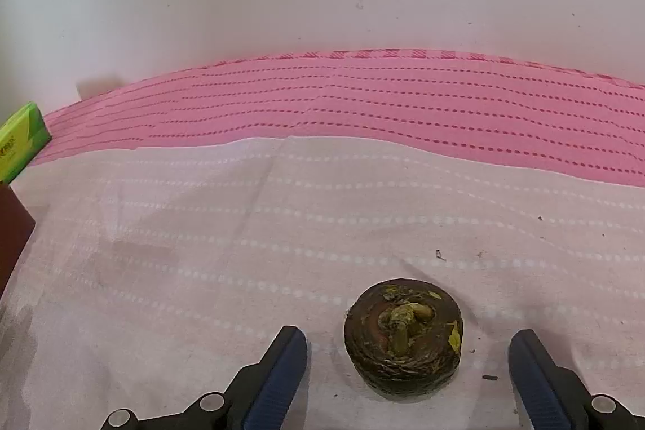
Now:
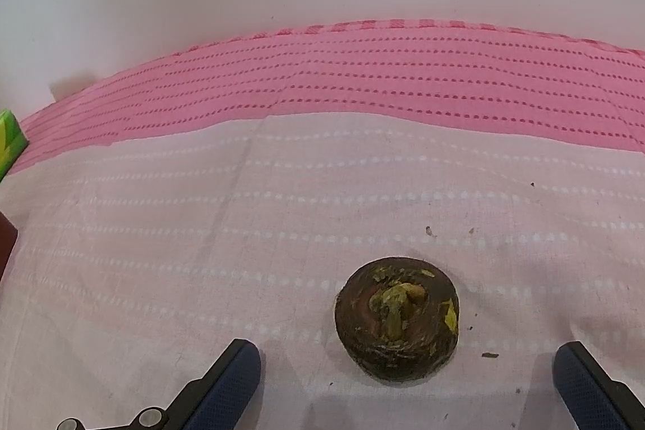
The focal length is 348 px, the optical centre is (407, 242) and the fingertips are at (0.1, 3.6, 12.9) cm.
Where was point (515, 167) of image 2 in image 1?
[525, 198]
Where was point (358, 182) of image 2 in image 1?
[373, 204]
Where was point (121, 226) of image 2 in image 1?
[141, 228]
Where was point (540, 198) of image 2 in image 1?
[548, 230]
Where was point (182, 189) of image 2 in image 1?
[204, 198]
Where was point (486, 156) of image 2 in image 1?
[498, 188]
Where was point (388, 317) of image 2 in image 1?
[395, 334]
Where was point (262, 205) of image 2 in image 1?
[281, 220]
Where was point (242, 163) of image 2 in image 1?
[264, 178]
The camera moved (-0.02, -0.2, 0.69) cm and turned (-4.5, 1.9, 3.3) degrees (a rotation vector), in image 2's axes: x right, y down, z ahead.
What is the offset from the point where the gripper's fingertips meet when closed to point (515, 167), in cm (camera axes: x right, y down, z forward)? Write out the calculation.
Same point in image 1: (525, 198)
Lens distortion: small
Without the rotation = (525, 198) rotated by (4.5, -1.9, -3.3) degrees = (510, 164)
Shift in x = 510 - 515 = -5 px, too small to triangulate
Depth by eye: about 16.0 cm
Right of the camera: about 5.2 cm
Down from the camera: about -3.6 cm
From the fingertips = (right, down, depth) - fingertips = (5.2, -3.6, 16.0) - (0.1, 3.6, 12.9) = (5.1, -7.2, 3.1) cm
Would closing now pinch that exact spot? no
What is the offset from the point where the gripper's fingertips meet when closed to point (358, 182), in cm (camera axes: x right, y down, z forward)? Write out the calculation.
Same point in image 1: (373, 204)
Lens distortion: small
Without the rotation = (373, 204) rotated by (4.5, -1.9, -3.3) degrees = (358, 178)
Shift in y = 178 - 182 = -4 px, too small to triangulate
Depth by eye: about 15.2 cm
Right of the camera = (x - centre x) * depth / focal length = (358 - 407) * 15.2 / 348 = -2.1 cm
Down from the camera = (y - centre y) * depth / focal length = (182 - 242) * 15.2 / 348 = -2.6 cm
From the fingertips = (right, down, depth) - fingertips = (-2.1, -2.6, 15.2) - (0.1, 3.6, 12.9) = (-2.2, -6.2, 2.3) cm
Would closing now pinch that exact spot? no
